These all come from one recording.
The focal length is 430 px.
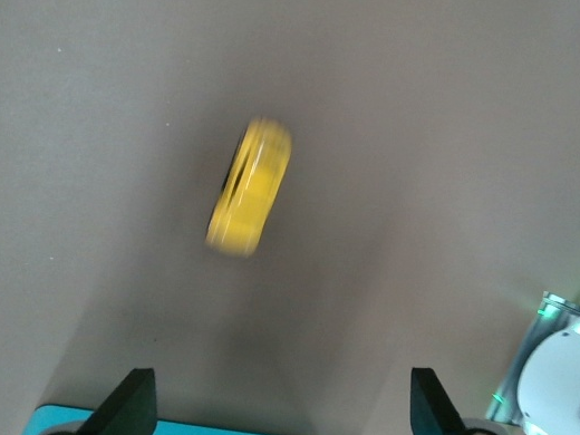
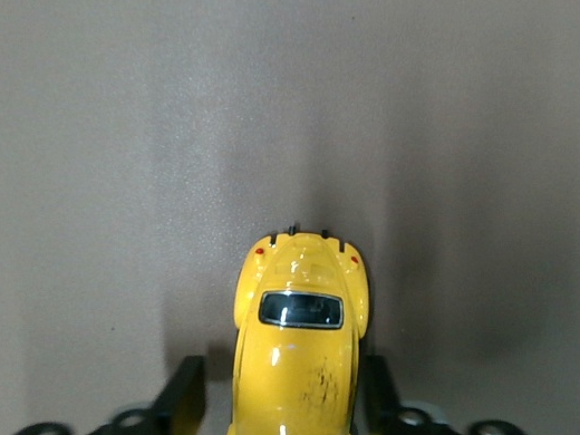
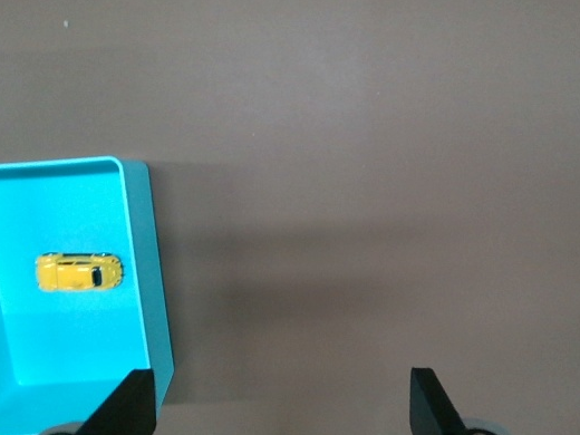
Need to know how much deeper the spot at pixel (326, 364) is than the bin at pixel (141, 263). around 0.109 m
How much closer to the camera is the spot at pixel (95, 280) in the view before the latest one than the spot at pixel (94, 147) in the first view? 0.193 m
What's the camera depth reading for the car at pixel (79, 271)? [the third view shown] around 0.561 m
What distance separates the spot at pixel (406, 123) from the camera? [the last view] around 0.546 m
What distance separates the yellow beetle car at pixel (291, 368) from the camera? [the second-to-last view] around 0.126 m
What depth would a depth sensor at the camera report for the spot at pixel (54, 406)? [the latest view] around 0.585 m
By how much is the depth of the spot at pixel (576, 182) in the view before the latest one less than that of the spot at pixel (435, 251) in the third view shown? 0.419 m
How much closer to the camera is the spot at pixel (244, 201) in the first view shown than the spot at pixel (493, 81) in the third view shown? 0.158 m
